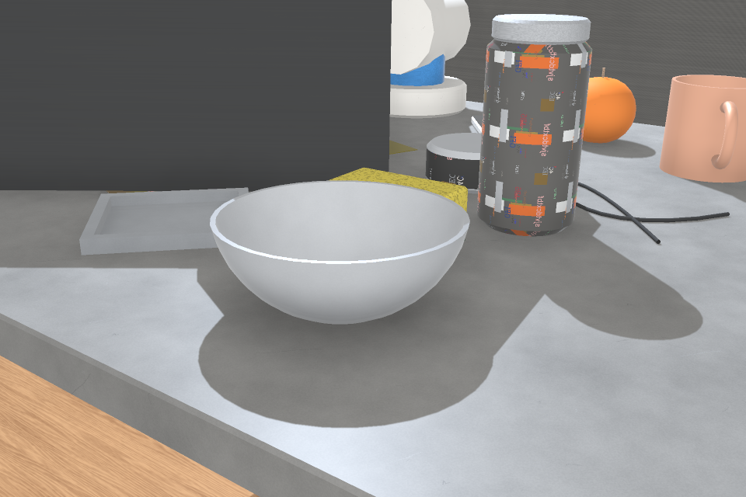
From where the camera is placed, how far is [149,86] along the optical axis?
62.1cm

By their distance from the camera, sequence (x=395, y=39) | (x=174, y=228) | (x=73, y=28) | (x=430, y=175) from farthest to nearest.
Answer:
(x=395, y=39) → (x=430, y=175) → (x=73, y=28) → (x=174, y=228)

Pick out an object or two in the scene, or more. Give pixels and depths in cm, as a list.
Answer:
- tray (154,219): 57.6 cm

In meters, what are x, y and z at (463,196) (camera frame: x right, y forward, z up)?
(0.061, 0.530, 0.035)

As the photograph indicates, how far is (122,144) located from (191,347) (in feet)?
0.977

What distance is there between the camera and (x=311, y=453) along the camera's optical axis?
1.032ft

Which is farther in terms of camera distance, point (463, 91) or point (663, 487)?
point (463, 91)

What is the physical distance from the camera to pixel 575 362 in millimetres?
387

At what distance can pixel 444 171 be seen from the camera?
0.657 meters

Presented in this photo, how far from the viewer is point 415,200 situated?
0.484 metres

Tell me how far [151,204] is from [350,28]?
0.207 metres

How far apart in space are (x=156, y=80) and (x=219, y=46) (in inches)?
2.29

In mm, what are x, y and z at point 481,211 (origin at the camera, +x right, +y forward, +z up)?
(80, 573, 27)

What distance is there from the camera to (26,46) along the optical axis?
60.9 centimetres

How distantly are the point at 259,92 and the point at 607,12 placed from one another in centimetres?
67.5

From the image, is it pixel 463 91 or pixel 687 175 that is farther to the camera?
pixel 463 91

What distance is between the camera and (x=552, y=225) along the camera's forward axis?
552 mm

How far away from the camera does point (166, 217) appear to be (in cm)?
58.0
